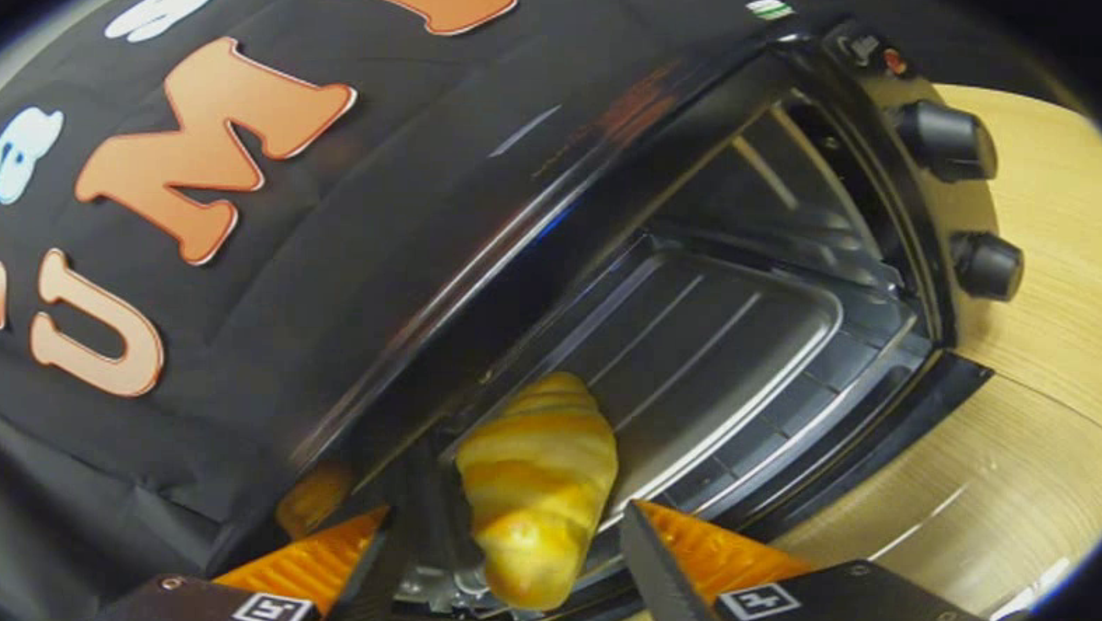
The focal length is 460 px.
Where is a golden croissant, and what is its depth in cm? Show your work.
Pixel: (536, 459)
Edges: (472, 510), (617, 475)
Size in the image = sqrt((617 - 472)**2 + (510 - 475)**2) = 149 px
True size ~ 6.2 cm
Distance from the camera = focal length * true size / size in the image = 460 * 6.2 / 149 = 19.1 cm
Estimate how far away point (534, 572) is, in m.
0.155
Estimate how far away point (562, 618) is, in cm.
21.6
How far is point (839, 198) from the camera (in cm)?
11.0
